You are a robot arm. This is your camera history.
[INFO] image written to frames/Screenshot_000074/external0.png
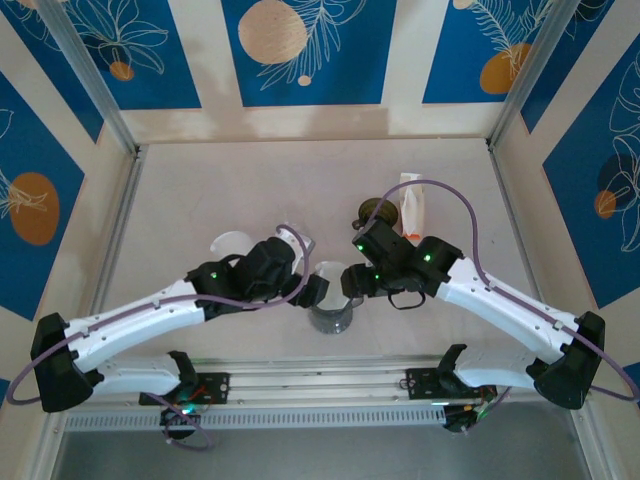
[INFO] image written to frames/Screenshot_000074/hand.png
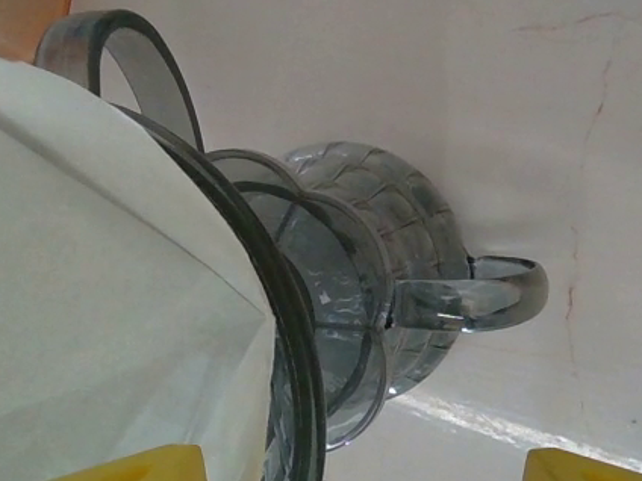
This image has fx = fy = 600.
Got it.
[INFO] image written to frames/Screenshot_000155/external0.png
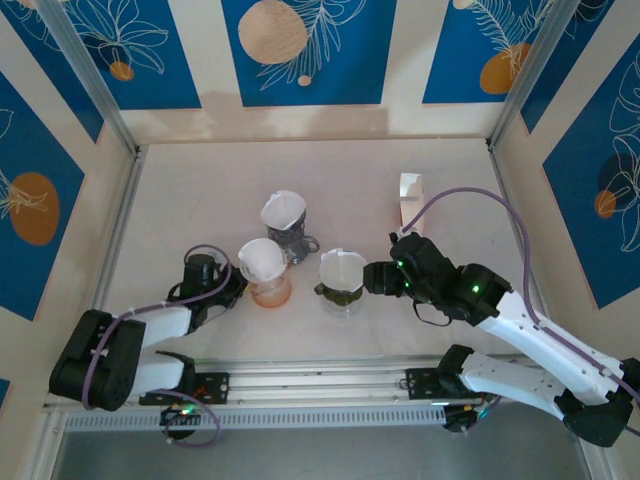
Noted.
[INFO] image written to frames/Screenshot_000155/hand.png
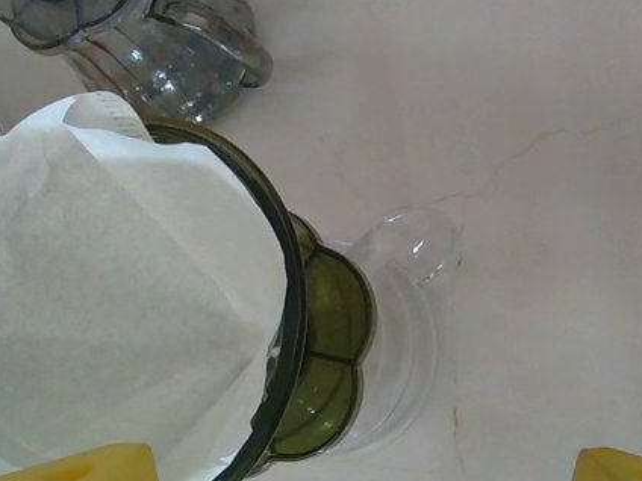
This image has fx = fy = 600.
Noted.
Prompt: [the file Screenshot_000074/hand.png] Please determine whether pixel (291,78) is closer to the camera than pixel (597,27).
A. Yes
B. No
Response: B

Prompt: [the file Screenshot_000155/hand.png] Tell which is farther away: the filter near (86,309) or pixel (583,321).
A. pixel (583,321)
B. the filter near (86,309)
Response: A

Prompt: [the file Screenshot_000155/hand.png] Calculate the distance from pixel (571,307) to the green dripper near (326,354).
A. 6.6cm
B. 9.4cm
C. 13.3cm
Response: C

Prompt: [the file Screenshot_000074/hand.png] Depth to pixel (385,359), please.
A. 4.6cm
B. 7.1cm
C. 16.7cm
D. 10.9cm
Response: C

